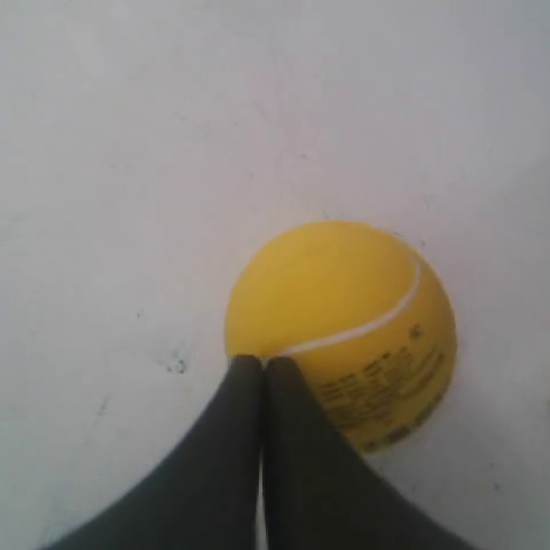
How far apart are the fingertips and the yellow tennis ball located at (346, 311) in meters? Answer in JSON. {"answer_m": 0.029}
